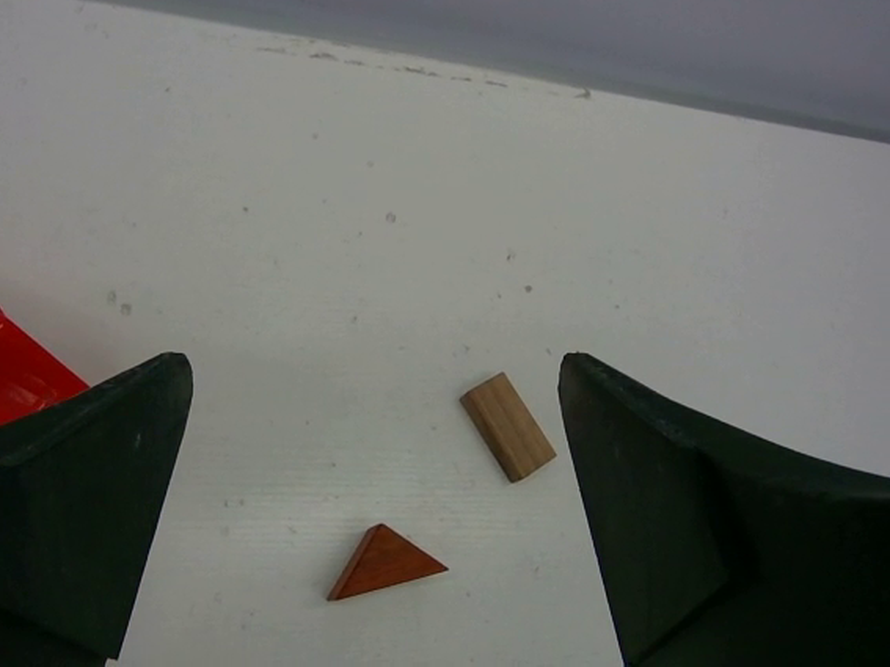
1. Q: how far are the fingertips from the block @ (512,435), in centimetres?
Distance is 23.8 cm.
